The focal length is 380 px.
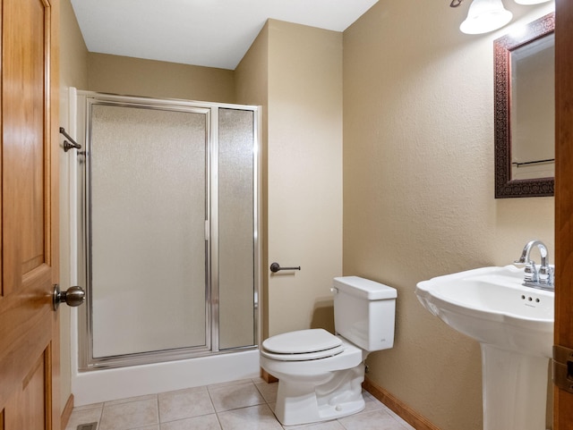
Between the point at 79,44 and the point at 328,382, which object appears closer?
the point at 328,382

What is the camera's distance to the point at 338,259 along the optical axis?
2781 mm

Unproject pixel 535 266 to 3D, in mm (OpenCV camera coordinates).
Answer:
(910, 190, 1370)

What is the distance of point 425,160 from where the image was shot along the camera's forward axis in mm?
1989

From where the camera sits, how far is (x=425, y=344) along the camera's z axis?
6.50ft

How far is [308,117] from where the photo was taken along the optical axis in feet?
8.80

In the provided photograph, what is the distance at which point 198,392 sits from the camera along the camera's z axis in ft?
8.18

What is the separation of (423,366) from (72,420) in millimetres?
1997

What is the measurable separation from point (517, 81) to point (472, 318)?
1036 millimetres

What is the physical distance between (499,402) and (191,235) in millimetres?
1998

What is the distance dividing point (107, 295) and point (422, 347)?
76.4 inches

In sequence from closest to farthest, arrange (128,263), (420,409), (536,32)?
(536,32), (420,409), (128,263)

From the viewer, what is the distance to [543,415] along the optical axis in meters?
1.17

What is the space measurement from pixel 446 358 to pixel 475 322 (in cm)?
87

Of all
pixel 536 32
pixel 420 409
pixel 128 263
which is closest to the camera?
pixel 536 32

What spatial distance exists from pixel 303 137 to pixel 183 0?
1.15 m

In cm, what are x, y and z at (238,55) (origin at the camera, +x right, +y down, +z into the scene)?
(-41, -138, 324)

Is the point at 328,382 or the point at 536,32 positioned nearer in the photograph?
the point at 536,32

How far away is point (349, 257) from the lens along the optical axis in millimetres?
2691

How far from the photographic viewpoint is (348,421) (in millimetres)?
2141

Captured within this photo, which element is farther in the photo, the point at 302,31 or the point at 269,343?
the point at 302,31

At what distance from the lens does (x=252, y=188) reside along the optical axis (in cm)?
273

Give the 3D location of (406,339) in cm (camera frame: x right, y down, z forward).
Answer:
(68, 71, 213)
